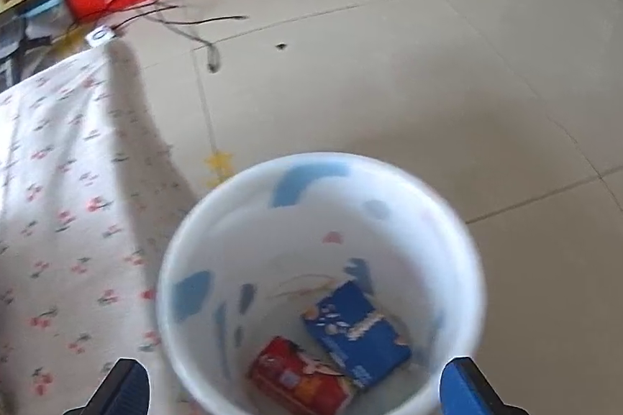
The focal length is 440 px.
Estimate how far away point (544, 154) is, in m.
0.633
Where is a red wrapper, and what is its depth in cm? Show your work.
Pixel: (314, 392)
Opposite edges: (259, 355), (343, 410)
Size in pixels = √((343 - 259)² + (410 - 355)²) = 100 px
True size ≈ 8.1 cm
Distance = focal length × true size / size in pixels = 440 × 8.1 / 100 = 35.6 cm
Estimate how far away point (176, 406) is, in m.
0.216
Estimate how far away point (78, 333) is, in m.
0.240
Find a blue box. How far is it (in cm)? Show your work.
Pixel: (347, 324)
Opposite edges: (323, 298), (389, 372)
Size in pixels = √((389 - 323)² + (372 - 298)²) = 99 px
True size ≈ 9.0 cm
Distance = focal length × true size / size in pixels = 440 × 9.0 / 99 = 40.0 cm
